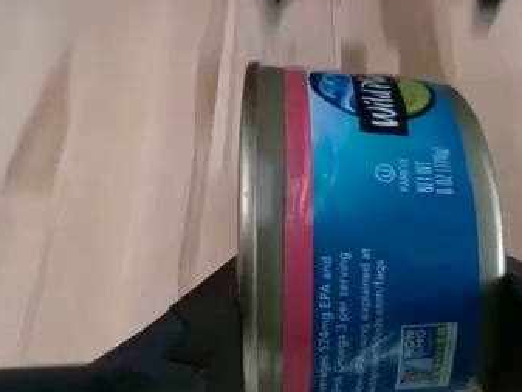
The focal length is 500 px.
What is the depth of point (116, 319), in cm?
28.9
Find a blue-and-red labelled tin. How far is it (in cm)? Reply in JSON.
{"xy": [370, 240], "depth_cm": 7.8}
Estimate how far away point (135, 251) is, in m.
0.305
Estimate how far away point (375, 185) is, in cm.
8.1
